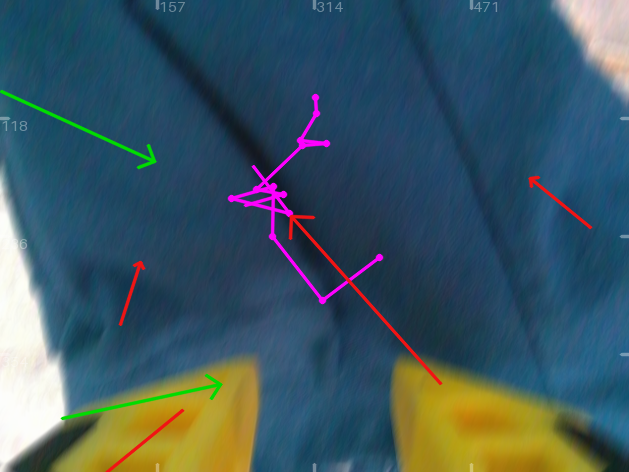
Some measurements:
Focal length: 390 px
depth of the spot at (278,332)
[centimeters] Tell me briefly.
The spot at (278,332) sits about 10.2 cm away.
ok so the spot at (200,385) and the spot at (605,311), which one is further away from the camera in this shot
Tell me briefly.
The spot at (605,311) is further away.
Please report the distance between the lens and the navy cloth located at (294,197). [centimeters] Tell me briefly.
Estimated at 9.0 cm.
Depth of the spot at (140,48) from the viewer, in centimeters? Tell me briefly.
7.6 cm or so.
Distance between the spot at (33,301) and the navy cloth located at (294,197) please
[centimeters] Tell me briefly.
Estimated: 9.3 cm.
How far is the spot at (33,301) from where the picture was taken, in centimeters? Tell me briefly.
Close to 11.9 cm.
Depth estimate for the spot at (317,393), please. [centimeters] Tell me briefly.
Somewhere near 11.5 cm.
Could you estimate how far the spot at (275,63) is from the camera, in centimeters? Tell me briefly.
Close to 7.8 cm.
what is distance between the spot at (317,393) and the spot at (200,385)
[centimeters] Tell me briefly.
About 4.9 cm, straight-line.
